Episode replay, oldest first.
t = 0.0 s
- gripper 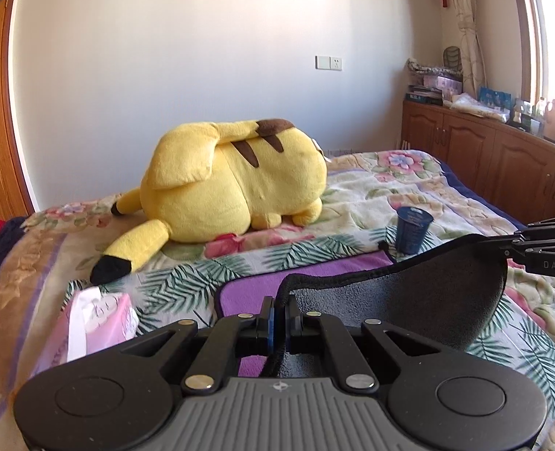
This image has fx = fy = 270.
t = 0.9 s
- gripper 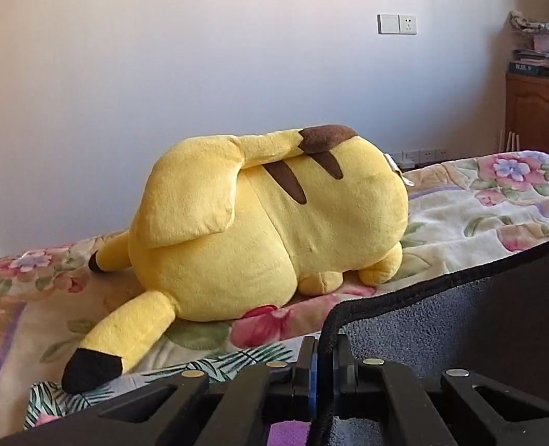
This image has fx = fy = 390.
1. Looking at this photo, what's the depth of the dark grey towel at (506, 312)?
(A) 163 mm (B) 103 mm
(A)
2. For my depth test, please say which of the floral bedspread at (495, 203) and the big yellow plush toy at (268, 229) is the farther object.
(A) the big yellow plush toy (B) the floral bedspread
(B)
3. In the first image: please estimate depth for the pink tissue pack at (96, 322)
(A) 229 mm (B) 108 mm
(A)
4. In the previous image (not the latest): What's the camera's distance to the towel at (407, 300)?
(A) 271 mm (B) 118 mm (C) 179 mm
(C)
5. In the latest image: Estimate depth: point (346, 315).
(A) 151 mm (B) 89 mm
(A)
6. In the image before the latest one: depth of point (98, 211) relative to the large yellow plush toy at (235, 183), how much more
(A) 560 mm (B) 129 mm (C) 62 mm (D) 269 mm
(B)
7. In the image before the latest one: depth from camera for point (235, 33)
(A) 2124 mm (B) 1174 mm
(B)
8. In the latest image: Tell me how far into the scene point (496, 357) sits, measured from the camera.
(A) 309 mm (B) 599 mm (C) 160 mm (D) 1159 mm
(C)
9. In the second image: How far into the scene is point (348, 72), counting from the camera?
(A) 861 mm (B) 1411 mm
(B)
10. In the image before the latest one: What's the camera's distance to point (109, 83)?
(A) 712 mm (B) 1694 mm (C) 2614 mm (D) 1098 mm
(D)
